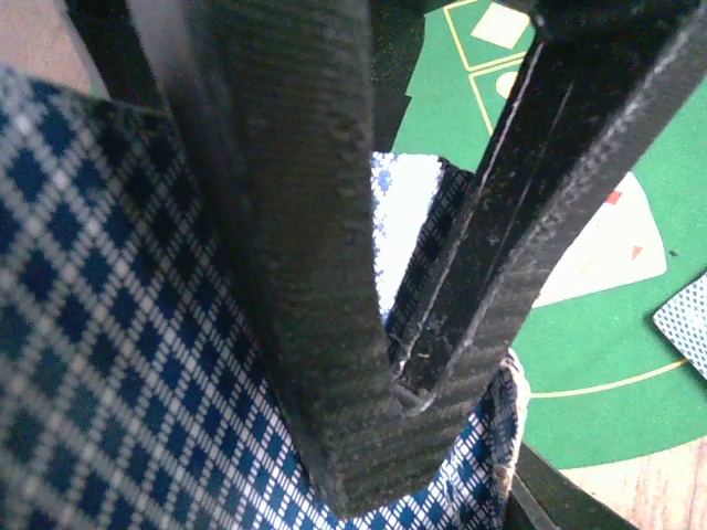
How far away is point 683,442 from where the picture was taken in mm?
213

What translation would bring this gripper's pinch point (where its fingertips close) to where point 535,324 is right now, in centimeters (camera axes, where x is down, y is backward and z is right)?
(-0.6, -12.9, 9.1)

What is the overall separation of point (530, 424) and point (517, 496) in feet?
0.577

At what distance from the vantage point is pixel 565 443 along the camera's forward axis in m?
0.215

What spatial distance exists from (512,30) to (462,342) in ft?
0.849

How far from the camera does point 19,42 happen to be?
26.4 cm

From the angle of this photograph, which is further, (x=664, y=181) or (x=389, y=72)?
(x=664, y=181)

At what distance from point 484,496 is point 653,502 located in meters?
0.206

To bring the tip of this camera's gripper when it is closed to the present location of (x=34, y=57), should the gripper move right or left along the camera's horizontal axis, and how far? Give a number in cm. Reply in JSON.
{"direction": "left", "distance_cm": 19.8}

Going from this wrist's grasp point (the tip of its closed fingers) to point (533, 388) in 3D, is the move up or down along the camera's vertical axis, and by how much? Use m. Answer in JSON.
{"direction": "down", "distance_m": 0.026}

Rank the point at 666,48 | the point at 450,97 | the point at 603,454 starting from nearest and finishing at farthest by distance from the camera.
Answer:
the point at 666,48 < the point at 603,454 < the point at 450,97

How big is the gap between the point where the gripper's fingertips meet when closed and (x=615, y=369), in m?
0.181

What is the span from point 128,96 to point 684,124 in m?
0.279

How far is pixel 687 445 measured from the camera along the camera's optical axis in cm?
21.3

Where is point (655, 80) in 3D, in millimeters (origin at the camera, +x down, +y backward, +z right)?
(-18, -42, 29)

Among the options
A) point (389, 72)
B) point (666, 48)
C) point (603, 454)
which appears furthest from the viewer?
point (603, 454)

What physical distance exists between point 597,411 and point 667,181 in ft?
0.422

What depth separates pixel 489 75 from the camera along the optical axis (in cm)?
24.4

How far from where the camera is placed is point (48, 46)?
0.262 metres

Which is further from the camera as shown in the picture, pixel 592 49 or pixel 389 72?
pixel 389 72

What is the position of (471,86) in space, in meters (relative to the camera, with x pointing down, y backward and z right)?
(-0.103, -0.244, 0.064)

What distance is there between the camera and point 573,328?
0.730 feet

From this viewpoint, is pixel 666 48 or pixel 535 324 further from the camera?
pixel 535 324

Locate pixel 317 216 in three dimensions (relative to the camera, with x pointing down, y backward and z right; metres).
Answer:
(-0.004, -0.032, -0.003)

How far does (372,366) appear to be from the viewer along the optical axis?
42 mm

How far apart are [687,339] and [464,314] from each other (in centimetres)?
22.5

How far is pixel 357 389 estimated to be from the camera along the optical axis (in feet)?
0.140
